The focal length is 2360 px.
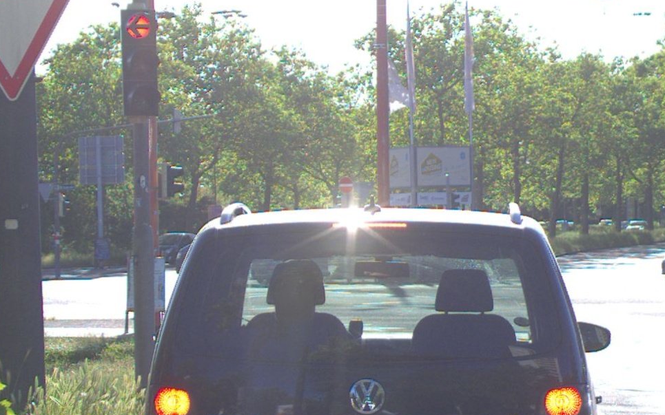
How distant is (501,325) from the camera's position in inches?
315

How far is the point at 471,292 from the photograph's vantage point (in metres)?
8.14

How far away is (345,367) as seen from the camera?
9738 millimetres

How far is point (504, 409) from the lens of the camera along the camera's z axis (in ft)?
26.1

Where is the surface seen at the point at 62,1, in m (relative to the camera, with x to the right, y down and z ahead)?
(-1.66, -1.26, 14.66)

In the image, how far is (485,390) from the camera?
26.3 ft

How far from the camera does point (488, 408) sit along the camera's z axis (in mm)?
7948

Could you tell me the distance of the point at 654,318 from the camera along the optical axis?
41984 millimetres

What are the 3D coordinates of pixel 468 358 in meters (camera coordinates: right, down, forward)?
(0.47, 0.51, 8.06)

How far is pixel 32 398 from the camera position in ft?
46.8

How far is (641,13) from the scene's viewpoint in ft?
134
